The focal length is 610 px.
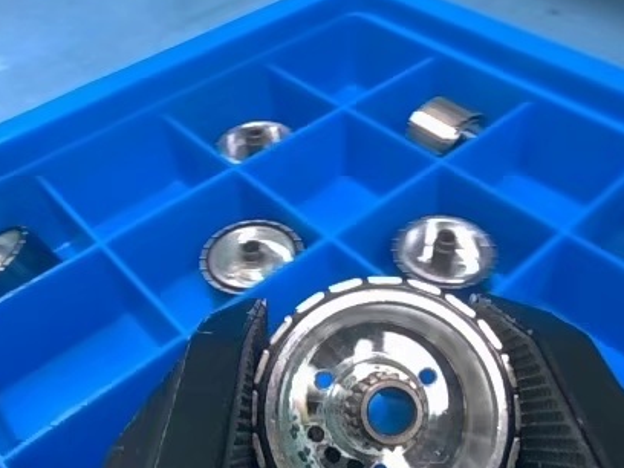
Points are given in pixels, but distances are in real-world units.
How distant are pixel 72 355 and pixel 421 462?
0.161 metres

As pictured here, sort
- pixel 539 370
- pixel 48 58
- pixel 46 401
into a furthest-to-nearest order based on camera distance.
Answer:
pixel 48 58, pixel 46 401, pixel 539 370

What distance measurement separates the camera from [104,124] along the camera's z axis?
9.07 inches

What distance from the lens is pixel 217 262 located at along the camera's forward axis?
0.210 m

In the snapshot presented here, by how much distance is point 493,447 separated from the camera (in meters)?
0.077

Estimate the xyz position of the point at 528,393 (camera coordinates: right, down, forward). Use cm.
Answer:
(2.8, 2.1, 7.8)

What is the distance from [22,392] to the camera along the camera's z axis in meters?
0.195

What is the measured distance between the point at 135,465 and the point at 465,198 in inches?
6.80

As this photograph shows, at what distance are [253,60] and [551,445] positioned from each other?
0.222 metres

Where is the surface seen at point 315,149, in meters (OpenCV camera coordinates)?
(0.001, -0.034, 0.242)

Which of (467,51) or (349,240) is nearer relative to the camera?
(349,240)

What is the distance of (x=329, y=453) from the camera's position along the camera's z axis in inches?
3.15

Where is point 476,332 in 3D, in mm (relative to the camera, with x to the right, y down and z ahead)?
(22, 13, 82)

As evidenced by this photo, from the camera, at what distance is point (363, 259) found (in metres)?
0.210

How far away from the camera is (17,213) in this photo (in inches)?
8.71

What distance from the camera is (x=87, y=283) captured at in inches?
7.77

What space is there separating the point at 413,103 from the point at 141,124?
0.376ft

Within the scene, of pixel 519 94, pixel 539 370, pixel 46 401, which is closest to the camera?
pixel 539 370

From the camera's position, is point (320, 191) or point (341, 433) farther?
point (320, 191)

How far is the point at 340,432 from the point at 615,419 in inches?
1.32

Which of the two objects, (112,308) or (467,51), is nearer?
(112,308)

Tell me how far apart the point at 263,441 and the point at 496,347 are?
0.033 meters

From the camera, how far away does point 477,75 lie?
24.7 cm
